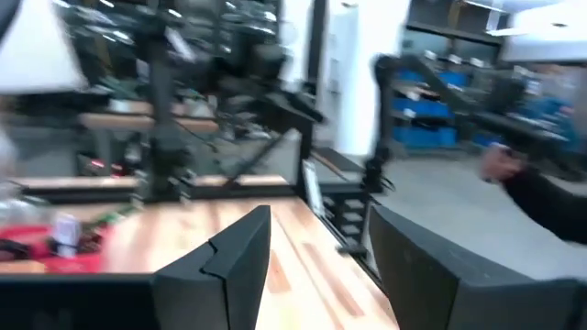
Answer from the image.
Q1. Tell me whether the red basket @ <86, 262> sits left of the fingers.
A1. yep

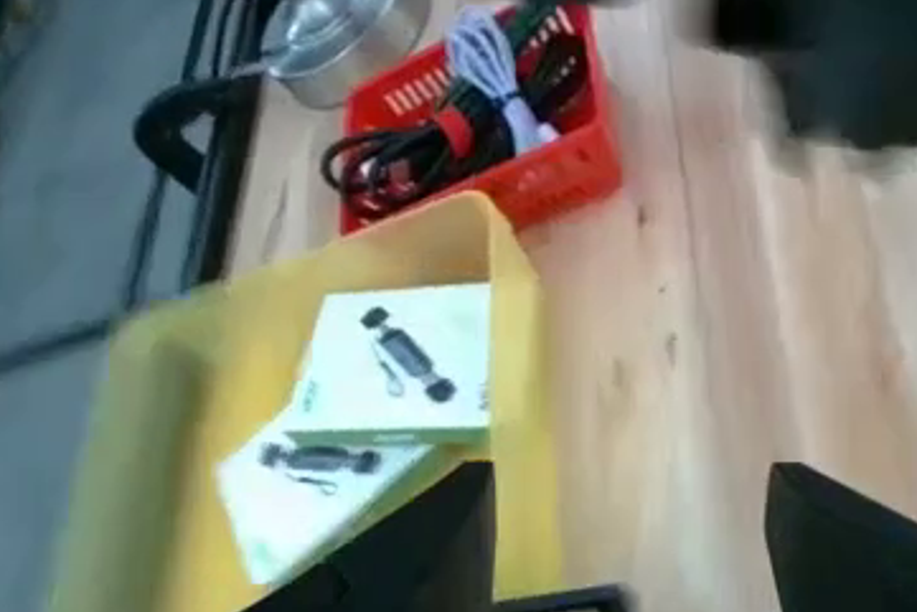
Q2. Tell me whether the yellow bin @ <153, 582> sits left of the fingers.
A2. yep

